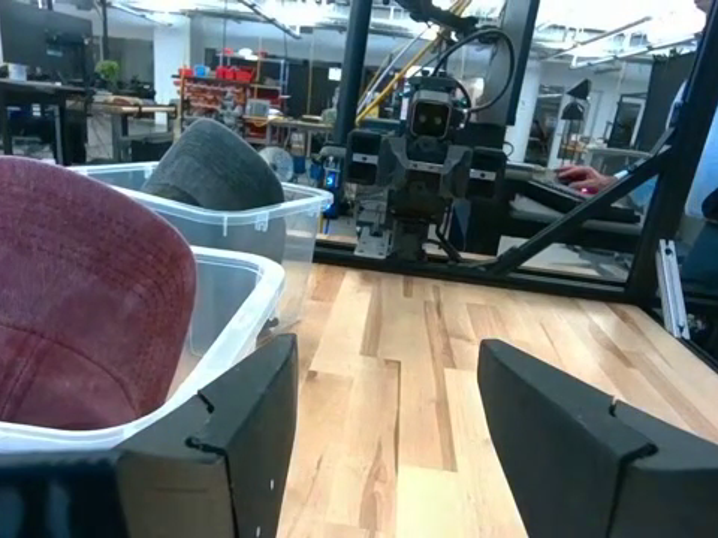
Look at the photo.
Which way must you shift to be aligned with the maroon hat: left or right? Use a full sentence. To grasp the maroon hat, the jaws have to slide left.
